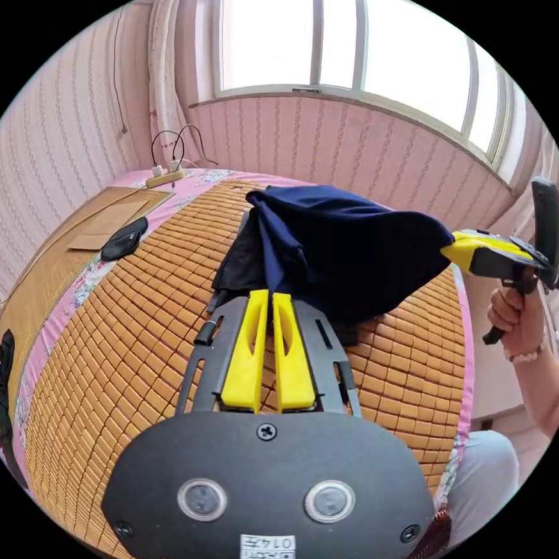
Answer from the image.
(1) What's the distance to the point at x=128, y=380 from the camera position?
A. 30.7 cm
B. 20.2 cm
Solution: B
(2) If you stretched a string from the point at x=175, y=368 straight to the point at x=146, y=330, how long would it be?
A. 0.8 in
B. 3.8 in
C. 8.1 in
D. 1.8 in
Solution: B
